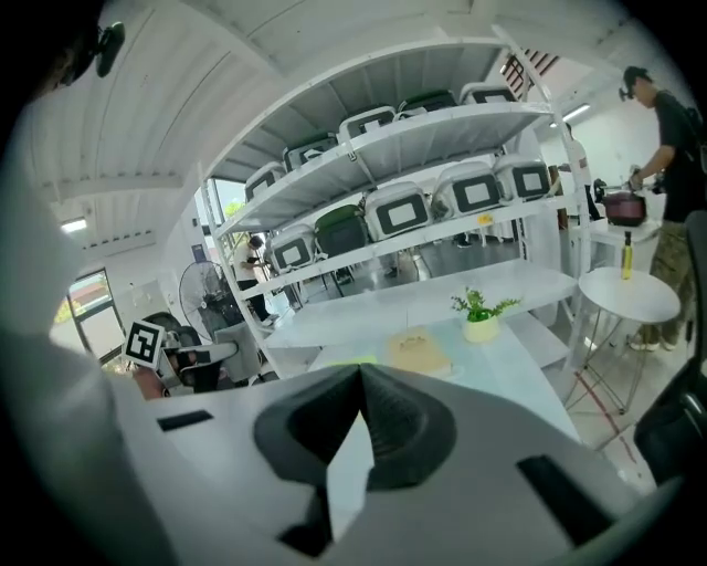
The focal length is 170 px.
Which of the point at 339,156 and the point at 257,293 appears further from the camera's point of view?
the point at 257,293

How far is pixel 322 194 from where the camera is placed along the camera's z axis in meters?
1.040

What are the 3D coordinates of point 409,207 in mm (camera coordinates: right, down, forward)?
(243, -356, 756)

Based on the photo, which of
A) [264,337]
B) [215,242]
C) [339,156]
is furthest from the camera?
[264,337]

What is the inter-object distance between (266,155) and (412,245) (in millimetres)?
1174

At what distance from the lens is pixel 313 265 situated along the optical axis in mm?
740

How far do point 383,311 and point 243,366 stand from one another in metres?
0.803

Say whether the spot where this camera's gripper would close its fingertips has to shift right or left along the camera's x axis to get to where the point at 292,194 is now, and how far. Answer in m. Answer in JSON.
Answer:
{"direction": "left", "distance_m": 0.371}

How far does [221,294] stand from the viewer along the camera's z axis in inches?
50.97

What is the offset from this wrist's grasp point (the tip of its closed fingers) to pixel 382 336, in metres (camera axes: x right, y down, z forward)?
(0.111, 0.198, 0.609)

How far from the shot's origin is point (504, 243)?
9.046ft

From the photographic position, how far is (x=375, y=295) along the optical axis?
1271 millimetres

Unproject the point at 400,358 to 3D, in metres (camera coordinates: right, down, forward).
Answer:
(0.128, 0.246, 0.484)

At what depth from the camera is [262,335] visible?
1036mm

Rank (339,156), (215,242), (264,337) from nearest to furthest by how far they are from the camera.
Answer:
1. (339,156)
2. (215,242)
3. (264,337)

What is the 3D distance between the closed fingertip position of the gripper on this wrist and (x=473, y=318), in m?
0.530

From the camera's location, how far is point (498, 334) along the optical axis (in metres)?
0.446

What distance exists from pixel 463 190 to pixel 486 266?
0.735 metres

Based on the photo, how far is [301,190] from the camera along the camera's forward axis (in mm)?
840

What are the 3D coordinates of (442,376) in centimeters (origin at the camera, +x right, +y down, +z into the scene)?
(23.2, 26.9, 40.0)

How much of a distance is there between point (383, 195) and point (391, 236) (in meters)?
0.206

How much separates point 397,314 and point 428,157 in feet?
3.296

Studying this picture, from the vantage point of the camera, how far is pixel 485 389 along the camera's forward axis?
308mm

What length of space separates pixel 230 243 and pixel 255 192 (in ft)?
14.462

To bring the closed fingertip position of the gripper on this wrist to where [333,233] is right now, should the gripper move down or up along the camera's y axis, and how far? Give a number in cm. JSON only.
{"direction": "up", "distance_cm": 30.7}

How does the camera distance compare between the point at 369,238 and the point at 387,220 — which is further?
the point at 369,238
